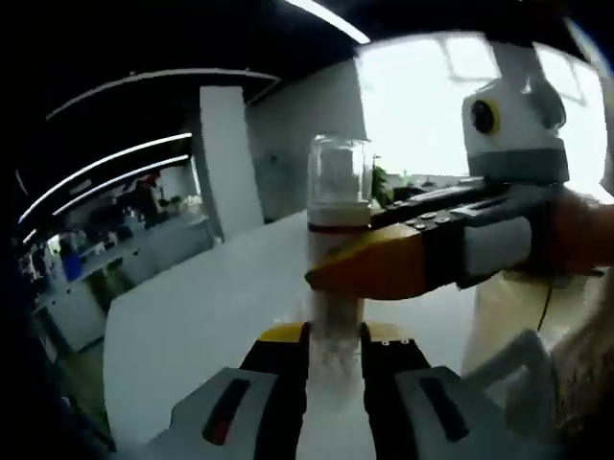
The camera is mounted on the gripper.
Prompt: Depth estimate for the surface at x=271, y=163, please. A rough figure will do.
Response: about 310 cm

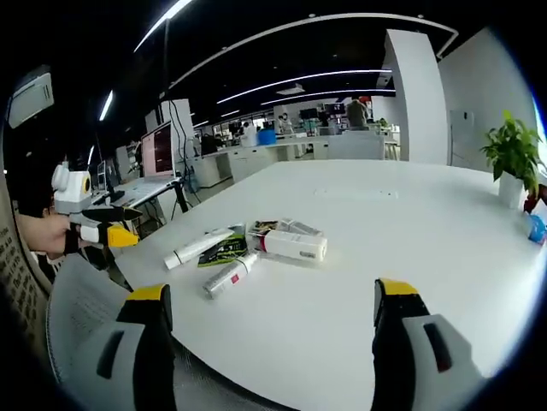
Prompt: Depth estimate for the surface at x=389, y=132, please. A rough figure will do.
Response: about 361 cm

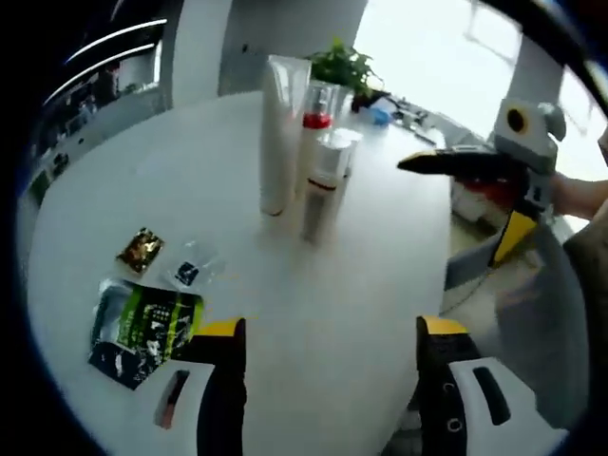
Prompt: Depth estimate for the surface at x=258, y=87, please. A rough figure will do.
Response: about 215 cm

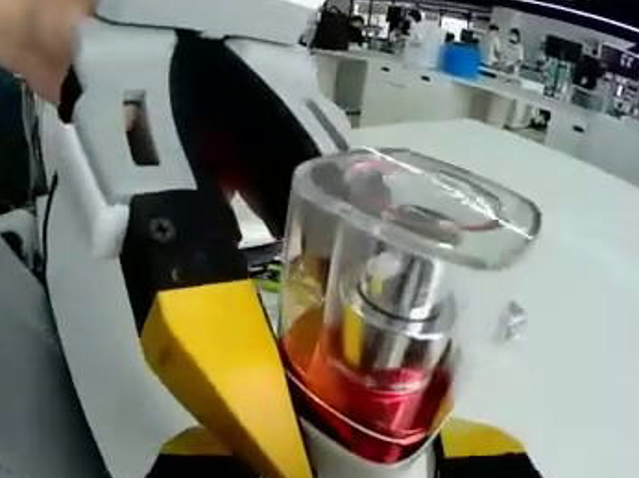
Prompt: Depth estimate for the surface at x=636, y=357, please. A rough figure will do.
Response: about 26 cm

